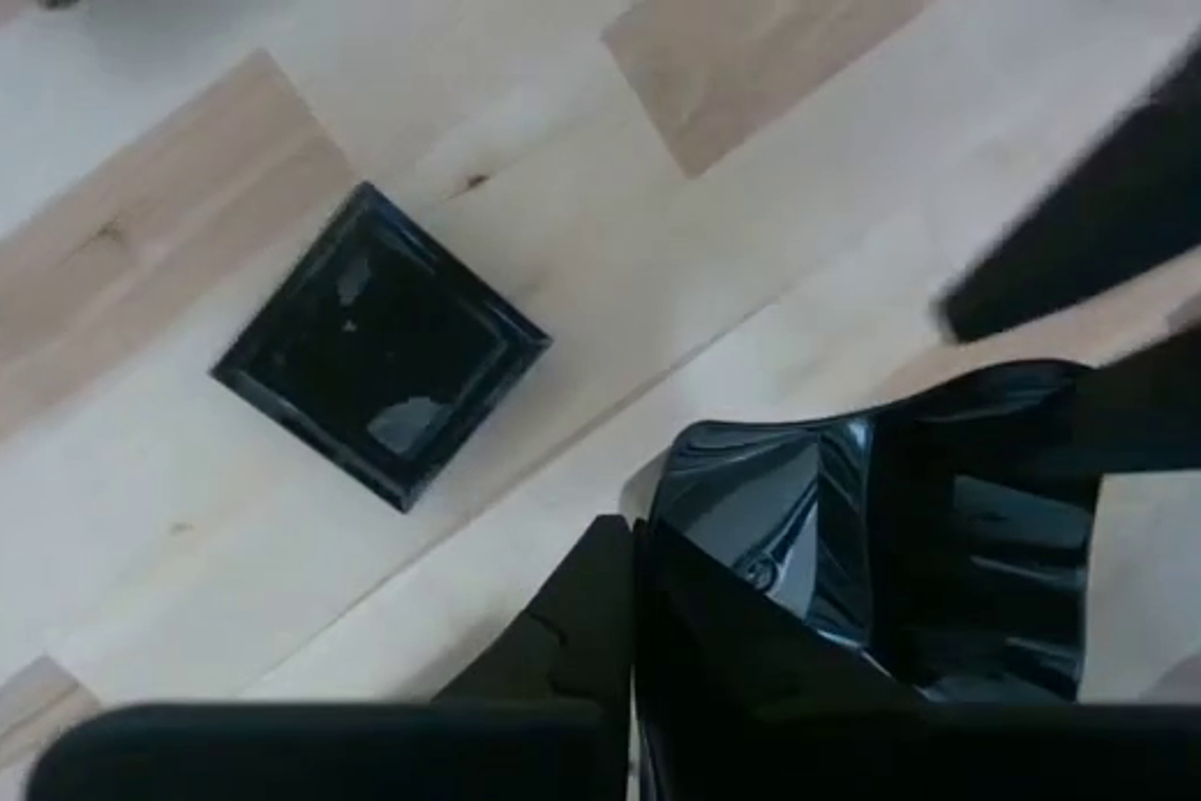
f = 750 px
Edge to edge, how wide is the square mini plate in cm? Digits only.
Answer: 6.1
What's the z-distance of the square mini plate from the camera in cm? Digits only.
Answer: 20.0
